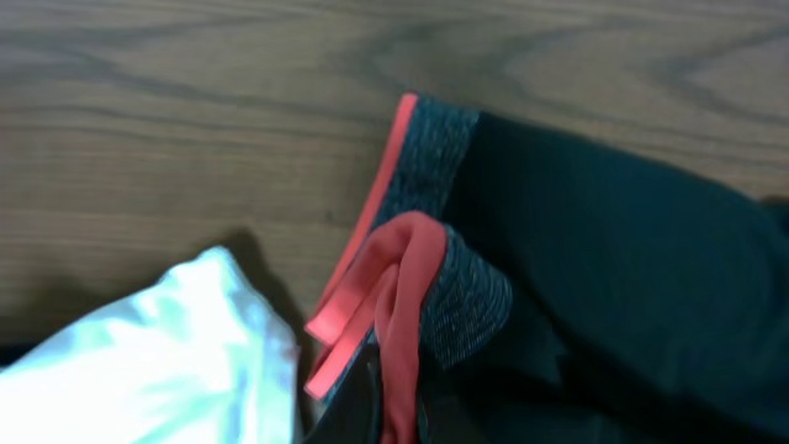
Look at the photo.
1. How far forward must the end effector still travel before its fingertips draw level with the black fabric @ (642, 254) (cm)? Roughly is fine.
13 cm
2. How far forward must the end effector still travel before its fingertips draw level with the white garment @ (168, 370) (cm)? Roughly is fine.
7 cm
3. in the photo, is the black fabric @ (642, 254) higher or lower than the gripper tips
higher
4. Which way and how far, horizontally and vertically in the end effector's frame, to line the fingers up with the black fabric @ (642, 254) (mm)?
right by 141 mm; down by 44 mm
